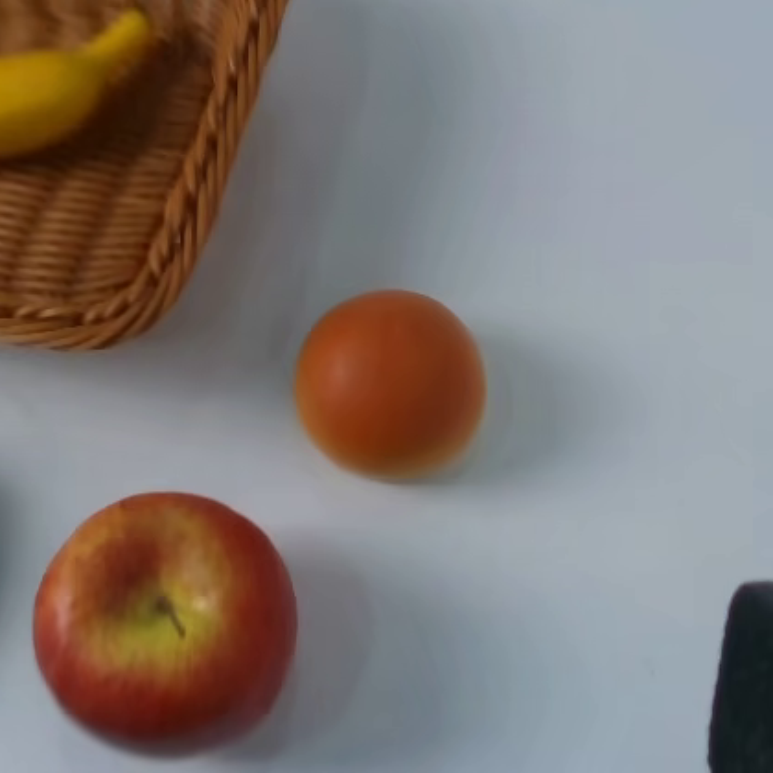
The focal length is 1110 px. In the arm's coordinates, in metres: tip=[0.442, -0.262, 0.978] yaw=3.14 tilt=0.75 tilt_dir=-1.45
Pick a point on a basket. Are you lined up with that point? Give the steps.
Basket: at (61, 278)
Spot straight below the gripper: (386, 703)
Offset right in the image ≈ -0.118 m
Offset up in the image ≈ 0.156 m
Image right, in the arm's axes = (cos(yaw), sin(yaw)) = (cos(3.14), sin(3.14)) = (-1.000, 0.002)
Image up, in the arm's axes = (-sin(yaw), cos(yaw)) = (-0.002, -1.000)
Move = offset right × image right + offset up × image up = -0.118 × (-1.000, 0.002) + 0.156 × (-0.002, -1.000) = (0.118, -0.156) m
Goal = tip + move = (0.442, -0.262) + (0.118, -0.156) = (0.560, -0.418) m
Distance to move = √(0.118² + (-0.156)²) = 0.196 m
Lined up (within 0.02 m)? 0.196 ≥ 0.02, so no
